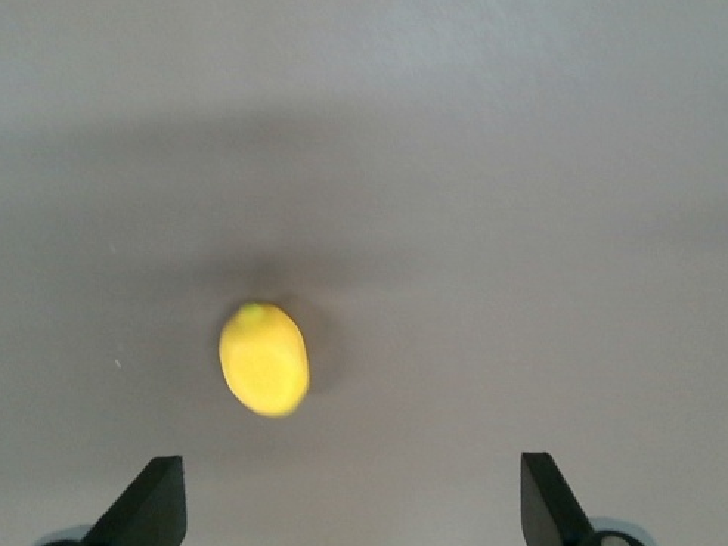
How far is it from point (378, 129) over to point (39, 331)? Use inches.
The distance from point (378, 129) to point (39, 331) is 12.3 inches.
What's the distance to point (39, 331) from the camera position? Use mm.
Point (39, 331) sits 463 millimetres from the camera.
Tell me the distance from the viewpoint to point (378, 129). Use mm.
The camera is separated from point (378, 129) by 413 millimetres.
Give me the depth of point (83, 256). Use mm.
Point (83, 256) is at a depth of 443 millimetres.
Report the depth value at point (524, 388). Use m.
The estimated depth of point (524, 388) from the camera is 0.486 metres.
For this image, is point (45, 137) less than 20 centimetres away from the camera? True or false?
false
